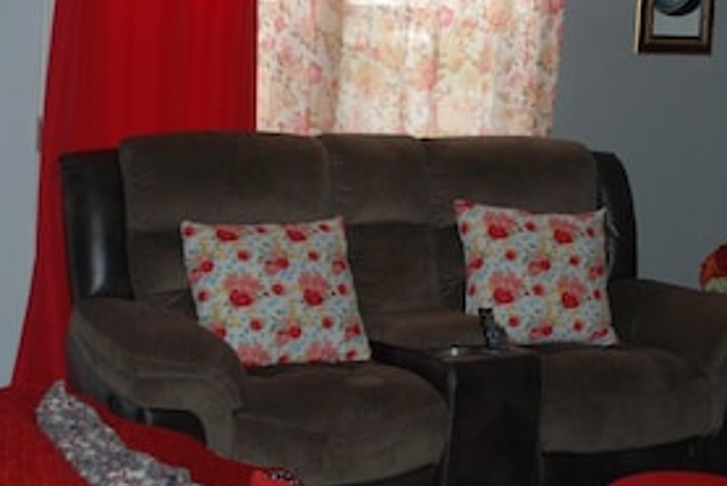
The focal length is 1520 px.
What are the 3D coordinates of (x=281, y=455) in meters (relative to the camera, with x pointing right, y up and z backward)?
(-0.21, -0.53, -3.85)

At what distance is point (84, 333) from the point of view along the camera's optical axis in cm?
410

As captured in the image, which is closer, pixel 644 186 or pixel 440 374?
pixel 440 374

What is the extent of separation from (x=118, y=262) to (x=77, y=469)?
2.10 meters

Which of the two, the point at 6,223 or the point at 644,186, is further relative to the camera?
the point at 644,186

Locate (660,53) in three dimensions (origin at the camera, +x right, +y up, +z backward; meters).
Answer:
(1.12, 0.72, -5.68)

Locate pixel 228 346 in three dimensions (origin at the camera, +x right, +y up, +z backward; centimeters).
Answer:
(-35, -27, -397)

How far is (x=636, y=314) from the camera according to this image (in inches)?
190

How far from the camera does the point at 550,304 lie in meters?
4.67

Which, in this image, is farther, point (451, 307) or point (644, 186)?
point (644, 186)

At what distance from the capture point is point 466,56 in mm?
5322

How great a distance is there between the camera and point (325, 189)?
457 cm

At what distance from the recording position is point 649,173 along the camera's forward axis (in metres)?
5.76

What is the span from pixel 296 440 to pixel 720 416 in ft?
4.62

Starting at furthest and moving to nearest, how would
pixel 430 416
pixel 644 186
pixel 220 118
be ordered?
pixel 644 186 > pixel 220 118 > pixel 430 416

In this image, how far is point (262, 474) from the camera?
2377mm

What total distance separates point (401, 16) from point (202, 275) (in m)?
1.40

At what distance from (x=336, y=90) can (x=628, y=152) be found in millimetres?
1263

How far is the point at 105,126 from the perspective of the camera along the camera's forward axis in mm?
4720

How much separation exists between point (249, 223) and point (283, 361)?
0.44 m

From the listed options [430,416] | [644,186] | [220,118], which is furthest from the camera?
[644,186]

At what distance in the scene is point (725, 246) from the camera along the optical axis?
5325 millimetres

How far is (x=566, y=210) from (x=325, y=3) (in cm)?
105
